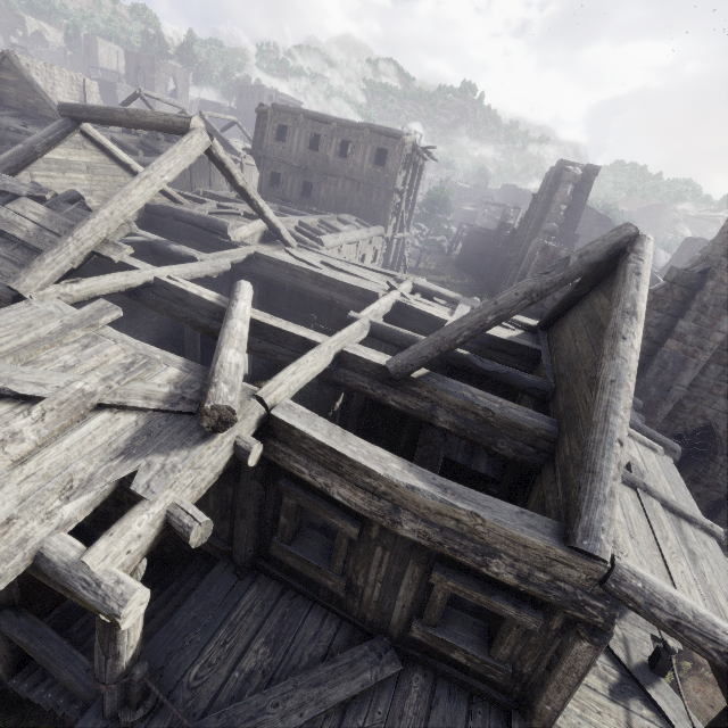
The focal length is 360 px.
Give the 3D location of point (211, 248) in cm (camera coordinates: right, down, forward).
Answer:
(-511, -386, 1216)

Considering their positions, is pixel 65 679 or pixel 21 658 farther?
pixel 21 658

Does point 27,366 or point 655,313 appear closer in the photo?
point 27,366

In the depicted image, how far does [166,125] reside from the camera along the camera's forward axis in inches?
335

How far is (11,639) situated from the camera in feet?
15.9

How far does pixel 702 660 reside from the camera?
9039 millimetres

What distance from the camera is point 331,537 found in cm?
700

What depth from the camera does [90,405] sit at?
14.6ft

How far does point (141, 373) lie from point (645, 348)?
1470 centimetres

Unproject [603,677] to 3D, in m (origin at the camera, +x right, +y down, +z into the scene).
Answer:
(3.89, 5.08, 5.91)

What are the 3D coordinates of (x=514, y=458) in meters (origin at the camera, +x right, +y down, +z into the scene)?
(2.66, 1.68, 6.43)

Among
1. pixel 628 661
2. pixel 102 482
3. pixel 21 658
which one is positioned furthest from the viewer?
pixel 628 661

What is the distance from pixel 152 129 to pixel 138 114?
493mm

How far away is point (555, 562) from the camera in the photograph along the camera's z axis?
4070mm

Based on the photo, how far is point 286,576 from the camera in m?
5.99

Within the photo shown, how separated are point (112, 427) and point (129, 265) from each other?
5.42 m

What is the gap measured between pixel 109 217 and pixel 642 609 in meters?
10.0

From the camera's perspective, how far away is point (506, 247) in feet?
117

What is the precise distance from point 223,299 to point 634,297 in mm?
7471

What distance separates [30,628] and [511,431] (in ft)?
24.8

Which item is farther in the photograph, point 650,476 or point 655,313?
point 655,313

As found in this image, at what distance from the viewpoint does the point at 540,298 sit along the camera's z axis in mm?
6277

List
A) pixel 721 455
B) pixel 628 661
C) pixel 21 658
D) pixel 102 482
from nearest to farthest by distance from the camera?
1. pixel 102 482
2. pixel 21 658
3. pixel 628 661
4. pixel 721 455
